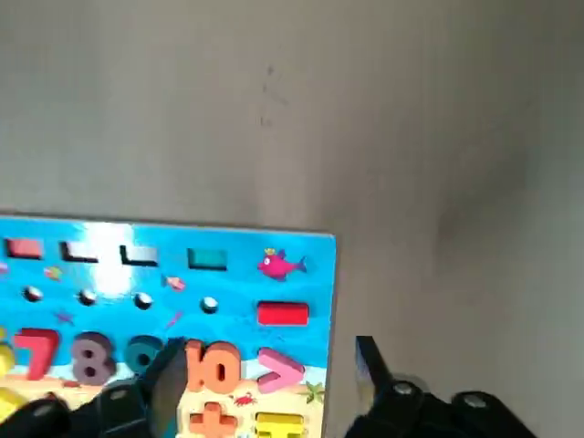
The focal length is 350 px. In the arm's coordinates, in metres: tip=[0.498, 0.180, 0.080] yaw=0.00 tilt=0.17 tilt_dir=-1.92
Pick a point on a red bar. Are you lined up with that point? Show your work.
Red bar: pixel (284, 315)
Going straight down, the gripper lands at: (286, 276)
Offset right in the image ≈ -0.001 m
Offset up in the image ≈ -0.025 m
Image right, in the arm's axes = (cos(yaw), sin(yaw)) = (cos(0.00), sin(0.00)) = (1.000, 0.000)
Image up, in the arm's axes = (-sin(yaw), cos(yaw)) = (0.000, 1.000)
Move = offset right × image right + offset up × image up = -0.001 × (1.000, 0.000) + (-0.025) × (0.000, 1.000) = (-0.001, -0.025) m
Goal = tip + move = (0.498, 0.180) + (-0.001, -0.025) = (0.497, 0.155) m
Distance to move = √((-0.001)² + (-0.025)²) = 0.025 m
Lined up (within 0.02 m)? 0.025 ≥ 0.02, so no
